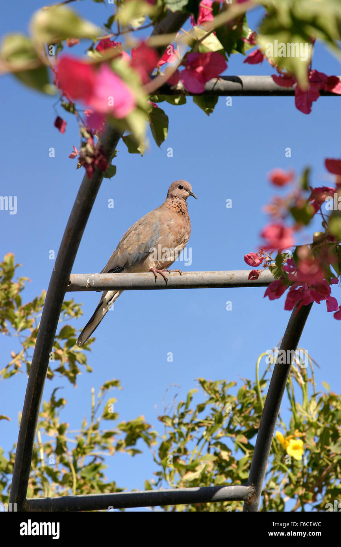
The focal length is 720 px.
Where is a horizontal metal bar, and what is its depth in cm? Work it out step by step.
Position in the image: (141, 498)
Edges: (25, 508), (252, 492)
Size in the image = √((252 - 25)² + (508 - 492)²) = 228 px
Real size ≈ 29.7 cm
Depth = focal length · real size / size in the image = 720 · 29.7 / 228 = 93.8 cm
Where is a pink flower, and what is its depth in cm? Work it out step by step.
Position in the image: (95, 87)
Edges: (57, 66), (133, 108)
Size in the image = √((133 - 57)² + (108 - 66)²) = 87 px
Real size ≈ 5.4 cm
Depth = focal length · real size / size in the image = 720 · 5.4 / 87 = 44.7 cm
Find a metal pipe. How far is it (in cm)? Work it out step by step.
Position in the image: (55, 306)
Edges: (9, 498), (170, 15)
Size in the image = √((170 - 9)² + (498 - 15)²) = 509 px
Real size ≈ 58.8 cm
Depth = focal length · real size / size in the image = 720 · 58.8 / 509 = 83.2 cm
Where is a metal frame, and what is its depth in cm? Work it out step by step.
Position in the image: (143, 284)
Edges: (116, 506), (185, 16)
Size in the image = √((185 - 116)² + (506 - 16)²) = 495 px
Real size ≈ 59.4 cm
Depth = focal length · real size / size in the image = 720 · 59.4 / 495 = 86.4 cm
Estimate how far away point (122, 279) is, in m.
0.836
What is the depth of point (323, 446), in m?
1.285
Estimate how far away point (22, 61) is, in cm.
45.6
